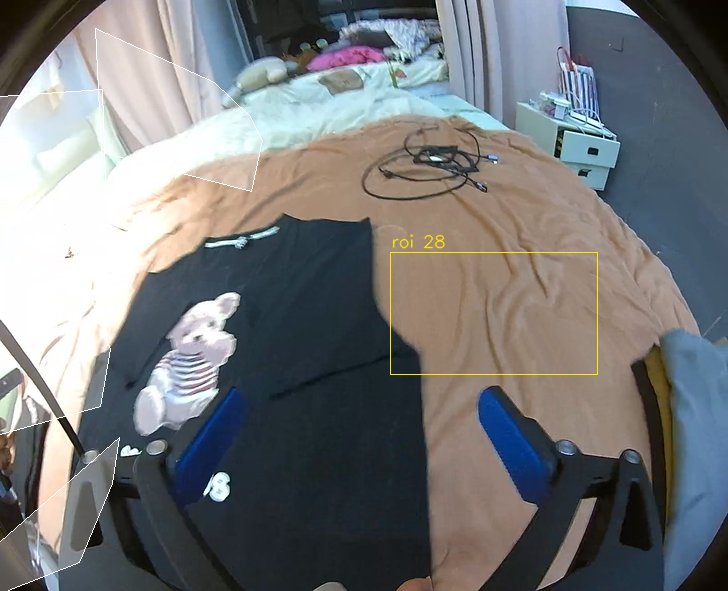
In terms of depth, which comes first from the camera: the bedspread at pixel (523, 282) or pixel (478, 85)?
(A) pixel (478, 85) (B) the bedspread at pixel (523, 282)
(B) the bedspread at pixel (523, 282)
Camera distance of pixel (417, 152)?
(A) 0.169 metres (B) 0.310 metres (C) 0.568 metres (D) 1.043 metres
(C) 0.568 metres
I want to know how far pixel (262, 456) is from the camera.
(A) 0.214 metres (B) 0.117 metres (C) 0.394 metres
(A) 0.214 metres
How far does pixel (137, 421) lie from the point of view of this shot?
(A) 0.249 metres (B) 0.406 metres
(A) 0.249 metres
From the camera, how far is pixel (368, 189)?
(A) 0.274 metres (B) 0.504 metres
(B) 0.504 metres
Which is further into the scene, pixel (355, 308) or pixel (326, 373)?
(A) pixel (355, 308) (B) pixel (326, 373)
(A) pixel (355, 308)
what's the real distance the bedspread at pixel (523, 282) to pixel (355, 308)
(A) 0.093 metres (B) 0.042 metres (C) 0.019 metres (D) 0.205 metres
(D) 0.205 metres
